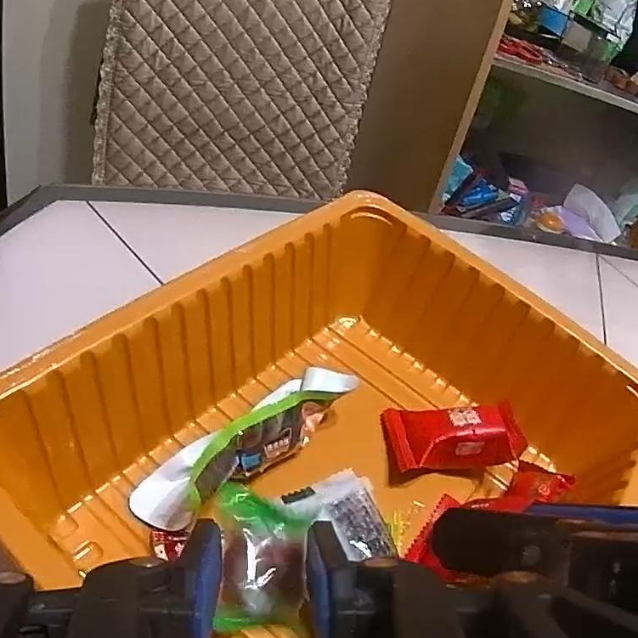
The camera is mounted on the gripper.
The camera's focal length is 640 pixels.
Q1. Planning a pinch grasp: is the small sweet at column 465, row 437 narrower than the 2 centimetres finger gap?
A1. no

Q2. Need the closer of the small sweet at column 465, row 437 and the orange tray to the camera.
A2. the small sweet

